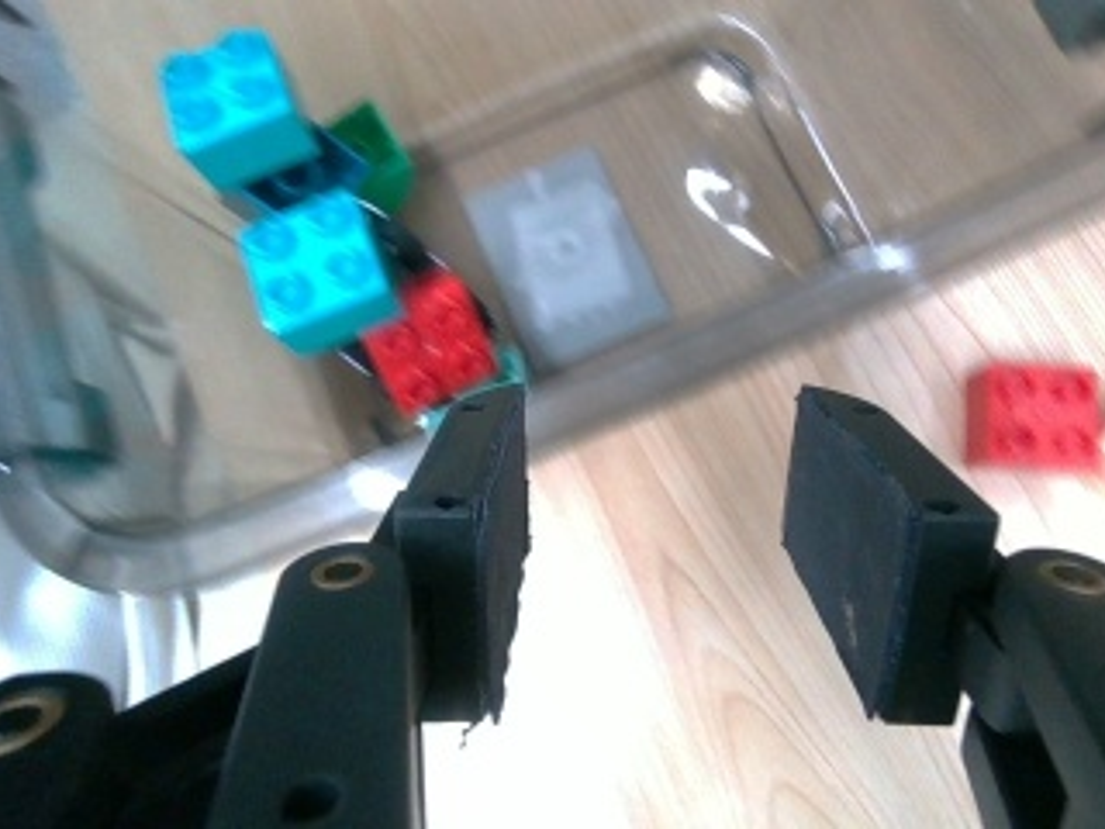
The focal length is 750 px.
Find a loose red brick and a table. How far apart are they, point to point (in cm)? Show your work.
Loose red brick: pixel (1034, 416), depth ≈ 22.5 cm
Table: pixel (681, 689), depth ≈ 23.9 cm
Offset across the image ≈ 13.6 cm
Depth offset = 23.9 − 22.5 = 1.4 cm
Straight-line distance = √(offset across the image² + depth offset²) = √(13.6² + 1.4²) = 13.7 cm
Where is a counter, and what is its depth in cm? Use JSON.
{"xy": [681, 623], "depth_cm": 24.2}
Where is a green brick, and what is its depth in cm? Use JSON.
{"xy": [371, 153], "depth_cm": 24.9}
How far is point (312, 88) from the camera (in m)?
0.288
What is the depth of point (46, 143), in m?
0.178
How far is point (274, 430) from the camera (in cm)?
26.6
